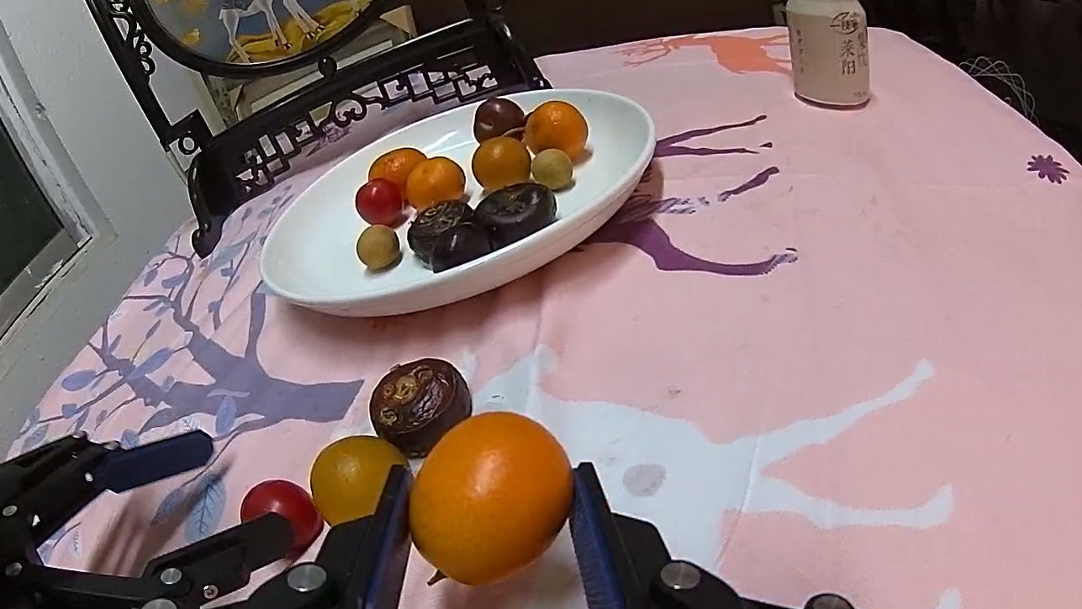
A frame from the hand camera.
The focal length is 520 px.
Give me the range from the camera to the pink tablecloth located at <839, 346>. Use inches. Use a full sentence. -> The pink tablecloth located at <839, 346> appears at a camera distance of 6.5 inches.
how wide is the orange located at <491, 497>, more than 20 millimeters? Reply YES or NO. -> YES
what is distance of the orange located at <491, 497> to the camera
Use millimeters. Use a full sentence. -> The z-distance from the camera to the orange located at <491, 497> is 106 millimeters.
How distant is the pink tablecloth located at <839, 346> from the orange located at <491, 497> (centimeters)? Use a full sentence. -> distance from the orange located at <491, 497> to the pink tablecloth located at <839, 346> is roughly 14.7 centimeters
